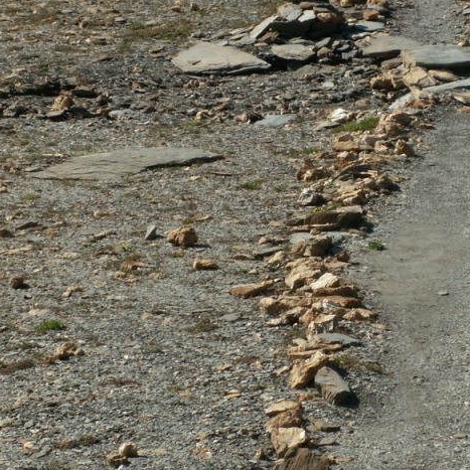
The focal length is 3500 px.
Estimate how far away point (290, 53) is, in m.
25.835
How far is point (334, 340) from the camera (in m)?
17.024
